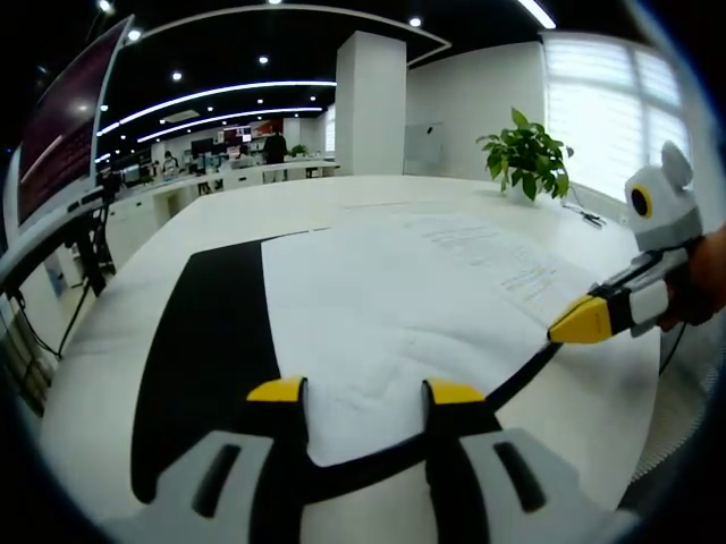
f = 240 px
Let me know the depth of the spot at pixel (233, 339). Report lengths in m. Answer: Around 0.148 metres.
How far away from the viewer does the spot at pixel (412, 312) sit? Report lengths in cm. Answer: Its depth is about 17.3 centimetres.
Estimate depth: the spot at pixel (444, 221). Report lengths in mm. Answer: Roughly 367 millimetres from the viewpoint.
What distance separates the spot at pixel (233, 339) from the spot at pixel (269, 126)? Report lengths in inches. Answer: That's roughly 287.3 inches.
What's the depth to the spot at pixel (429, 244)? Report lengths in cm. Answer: The depth is 28.2 centimetres.
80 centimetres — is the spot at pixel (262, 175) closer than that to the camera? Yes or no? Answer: no
